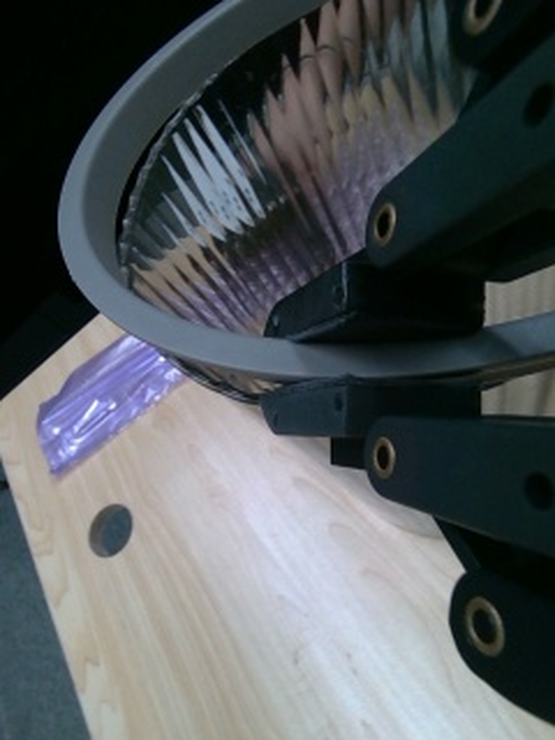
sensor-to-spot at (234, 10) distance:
0.20 m
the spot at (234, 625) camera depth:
0.36 m
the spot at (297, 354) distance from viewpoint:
0.09 m
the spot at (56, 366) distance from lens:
0.58 m
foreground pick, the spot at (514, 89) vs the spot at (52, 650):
The spot at (514, 89)
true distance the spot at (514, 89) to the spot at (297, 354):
0.05 m
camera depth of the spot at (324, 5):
0.20 m
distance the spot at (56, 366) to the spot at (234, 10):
0.47 m
